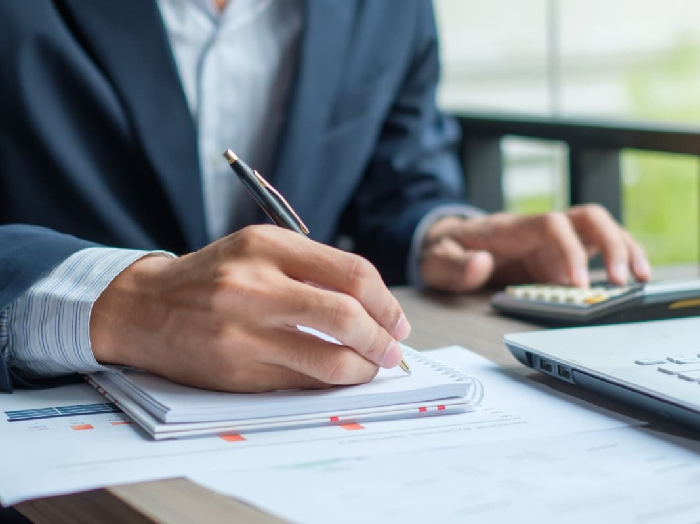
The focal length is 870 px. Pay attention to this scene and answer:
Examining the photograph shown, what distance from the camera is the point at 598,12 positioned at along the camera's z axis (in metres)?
5.35

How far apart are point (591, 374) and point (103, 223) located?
644 mm

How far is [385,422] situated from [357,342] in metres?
0.05

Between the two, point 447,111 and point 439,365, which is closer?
point 439,365

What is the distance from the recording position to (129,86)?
988 millimetres

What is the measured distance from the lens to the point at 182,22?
110cm

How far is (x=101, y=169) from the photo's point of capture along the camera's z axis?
3.35 feet

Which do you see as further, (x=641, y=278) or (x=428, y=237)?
(x=428, y=237)

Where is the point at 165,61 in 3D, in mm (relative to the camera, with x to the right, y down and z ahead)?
(-208, -226, 983)

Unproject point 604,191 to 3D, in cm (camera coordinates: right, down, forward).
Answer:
(36, -10, 122)

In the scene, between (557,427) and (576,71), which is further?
(576,71)

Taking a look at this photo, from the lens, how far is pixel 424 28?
1275mm

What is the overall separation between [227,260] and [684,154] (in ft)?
2.18

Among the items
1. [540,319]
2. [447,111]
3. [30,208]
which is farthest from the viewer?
[447,111]

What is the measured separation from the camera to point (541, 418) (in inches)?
20.3

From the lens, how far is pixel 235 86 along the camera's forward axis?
1.13m

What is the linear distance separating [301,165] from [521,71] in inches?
176

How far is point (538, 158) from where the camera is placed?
4992 millimetres

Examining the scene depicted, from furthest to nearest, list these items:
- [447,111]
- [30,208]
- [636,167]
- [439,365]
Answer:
[636,167]
[447,111]
[30,208]
[439,365]

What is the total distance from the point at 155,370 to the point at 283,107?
2.16 ft

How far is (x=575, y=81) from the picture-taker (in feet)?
17.8

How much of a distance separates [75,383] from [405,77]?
2.70 feet

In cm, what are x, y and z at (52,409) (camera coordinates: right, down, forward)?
(-18, 9, 54)
